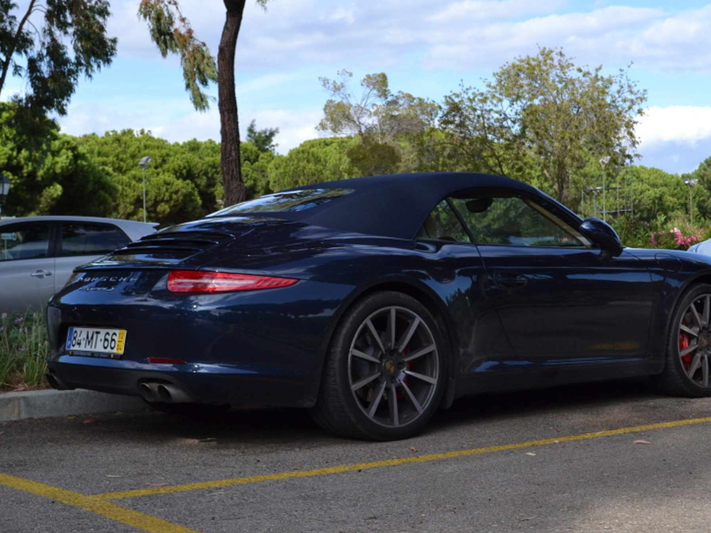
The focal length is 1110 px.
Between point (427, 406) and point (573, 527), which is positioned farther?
point (427, 406)

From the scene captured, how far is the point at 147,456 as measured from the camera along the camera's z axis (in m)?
5.50

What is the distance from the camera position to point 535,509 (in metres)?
4.30

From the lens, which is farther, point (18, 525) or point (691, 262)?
point (691, 262)

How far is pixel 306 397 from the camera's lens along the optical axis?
5464 mm

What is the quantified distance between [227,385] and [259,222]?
106cm

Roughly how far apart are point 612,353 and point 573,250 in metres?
0.68

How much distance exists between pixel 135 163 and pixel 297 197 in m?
74.6

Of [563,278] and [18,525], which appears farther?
[563,278]

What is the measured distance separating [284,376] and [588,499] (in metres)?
1.64

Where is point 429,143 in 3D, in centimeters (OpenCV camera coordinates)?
(278, -461, 4133)

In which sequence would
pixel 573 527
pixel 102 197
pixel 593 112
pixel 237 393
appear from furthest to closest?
pixel 102 197
pixel 593 112
pixel 237 393
pixel 573 527

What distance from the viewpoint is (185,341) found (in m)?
5.29

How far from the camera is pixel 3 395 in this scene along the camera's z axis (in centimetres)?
675

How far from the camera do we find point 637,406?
6920 mm

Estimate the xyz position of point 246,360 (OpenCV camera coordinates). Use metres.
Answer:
(-0.52, 0.45, 5.33)

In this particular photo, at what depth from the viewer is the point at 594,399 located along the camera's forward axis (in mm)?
7274

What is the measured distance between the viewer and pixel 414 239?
5971 millimetres

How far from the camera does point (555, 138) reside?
38766 mm

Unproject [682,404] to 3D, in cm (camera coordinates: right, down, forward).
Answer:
(208, 88, 699)

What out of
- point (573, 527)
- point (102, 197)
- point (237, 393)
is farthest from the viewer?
point (102, 197)

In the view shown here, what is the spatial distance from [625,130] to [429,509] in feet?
120

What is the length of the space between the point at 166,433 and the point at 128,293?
3.48 feet
